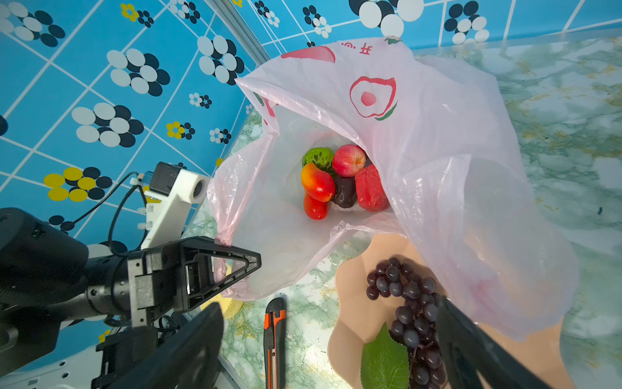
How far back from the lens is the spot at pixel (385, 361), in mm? 256mm
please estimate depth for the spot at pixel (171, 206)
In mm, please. 241mm
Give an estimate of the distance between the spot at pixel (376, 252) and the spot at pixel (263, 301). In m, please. 0.257m
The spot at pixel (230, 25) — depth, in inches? 26.4in
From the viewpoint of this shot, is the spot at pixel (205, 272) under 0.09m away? No
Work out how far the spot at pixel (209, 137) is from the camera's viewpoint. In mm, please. 705mm
